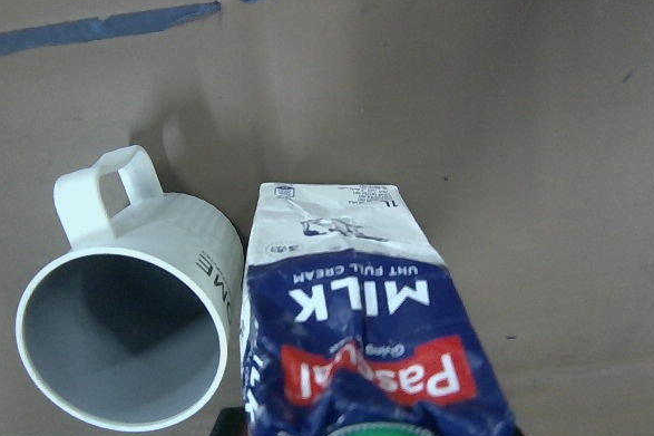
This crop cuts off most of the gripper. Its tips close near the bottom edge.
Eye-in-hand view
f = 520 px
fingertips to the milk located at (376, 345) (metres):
0.038
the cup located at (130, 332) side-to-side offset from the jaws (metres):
left 0.109
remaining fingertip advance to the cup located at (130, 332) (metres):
0.098
